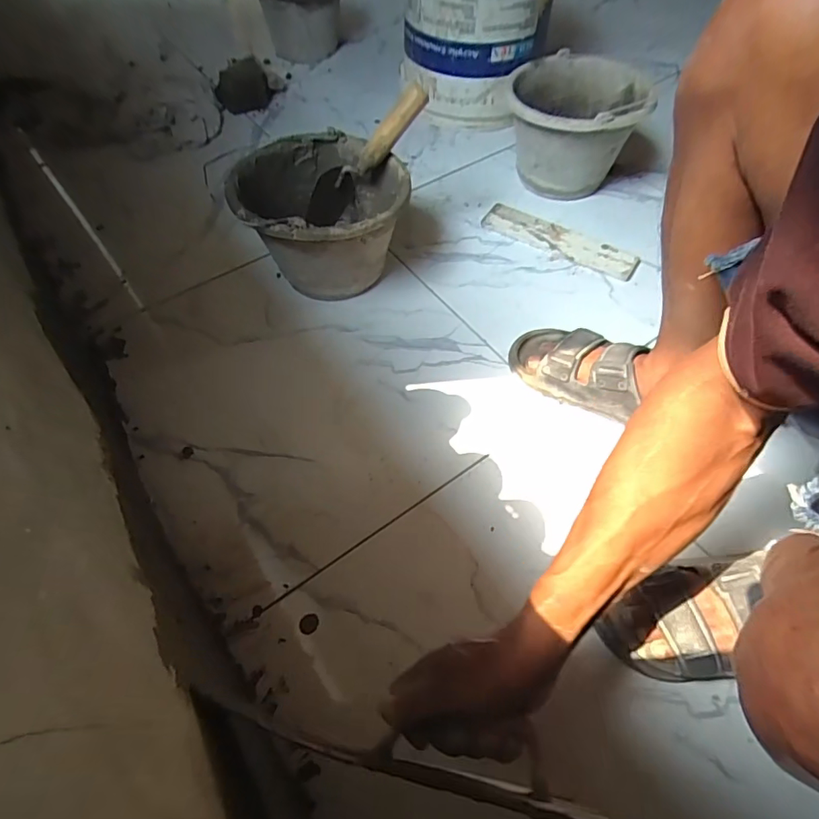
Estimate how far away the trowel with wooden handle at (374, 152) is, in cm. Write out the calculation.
Edges: (416, 82), (310, 225)
Real span ≈ 25.8 cm
Apparent span = √((416 - 310)² + (225 - 82)²) = 178 px
Focal length ≈ 490 px
Depth = focal length × real span / apparent span = 490 × 25.8 / 178 = 71.0 cm
